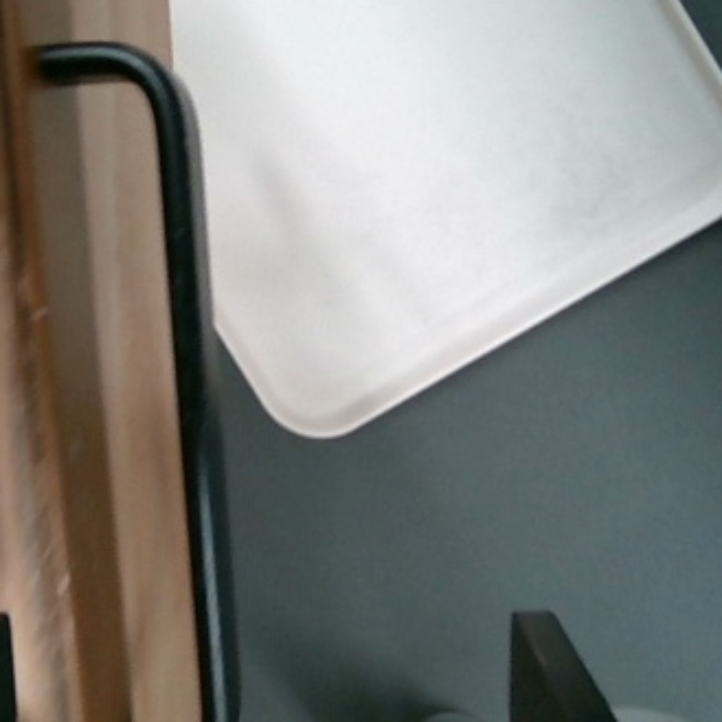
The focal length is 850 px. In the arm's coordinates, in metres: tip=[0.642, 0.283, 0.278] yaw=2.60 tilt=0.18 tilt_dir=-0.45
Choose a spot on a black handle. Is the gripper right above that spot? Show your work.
Black handle: pixel (64, 62)
Spot straight below the gripper: (388, 358)
Error right in the picture ≈ -0.046 m
Error up in the picture ≈ 0.107 m
Picture right, in the arm's axes = (cos(yaw), sin(yaw)) = (cos(2.60), sin(2.60)) = (-0.857, 0.516)
Picture up, in the arm's axes = (-sin(yaw), cos(yaw)) = (-0.516, -0.857)
Move = error right · picture right + error up · picture up = -0.046 · (-0.857, 0.516) + 0.107 · (-0.516, -0.857) = (-0.016, -0.115) m
Target = tip + move = (0.642, 0.283) + (-0.016, -0.115) = (0.626, 0.168) m
Length of the move = √((-0.016)² + (-0.115)²) = 0.116 m
Lined up (within 0.02 m)? 0.116 ≥ 0.02, so no
